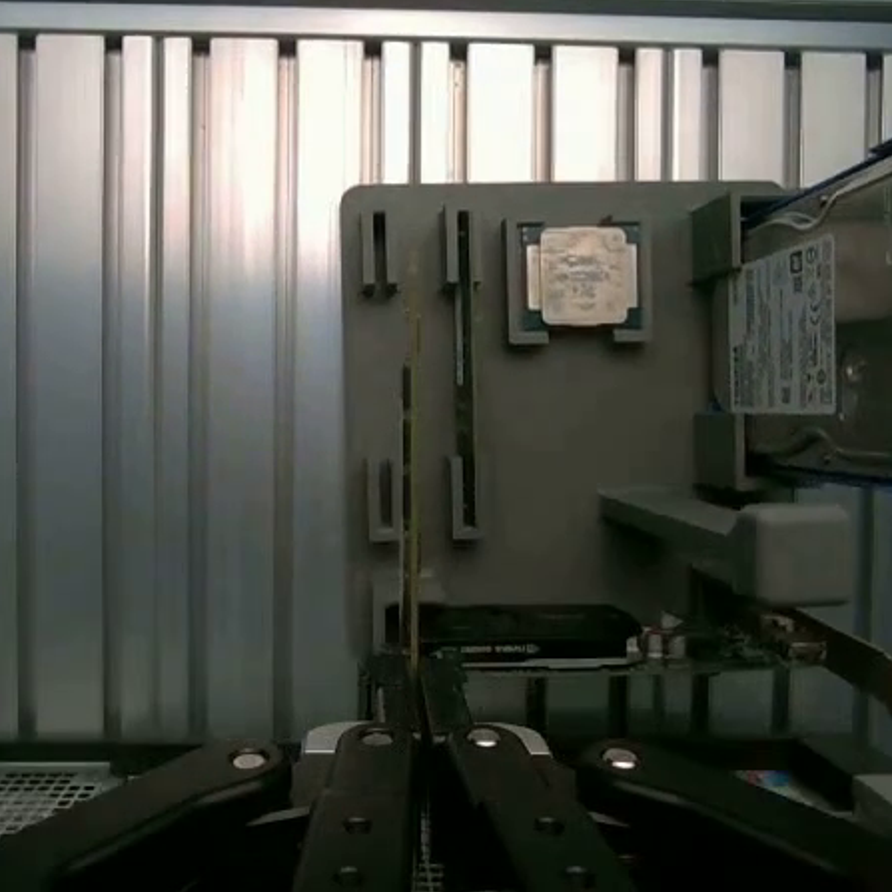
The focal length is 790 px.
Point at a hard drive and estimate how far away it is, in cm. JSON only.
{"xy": [859, 358], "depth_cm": 25.4}
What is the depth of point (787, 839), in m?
0.083
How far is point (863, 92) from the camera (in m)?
0.370
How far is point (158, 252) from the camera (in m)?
0.360
